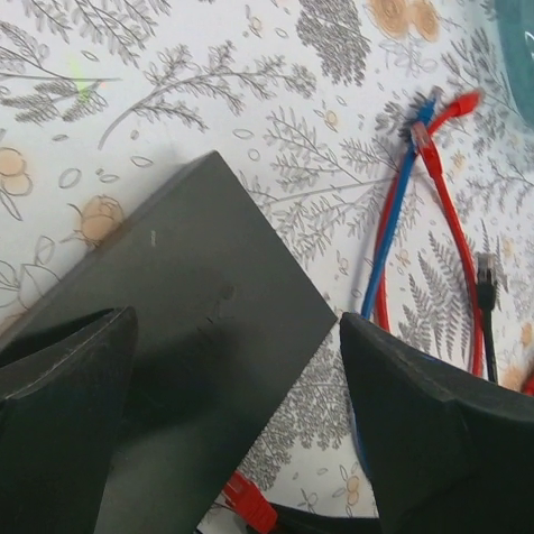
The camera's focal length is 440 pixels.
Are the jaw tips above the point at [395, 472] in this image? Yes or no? Yes
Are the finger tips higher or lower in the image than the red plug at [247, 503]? Higher
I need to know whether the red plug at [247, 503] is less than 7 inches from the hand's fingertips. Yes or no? Yes
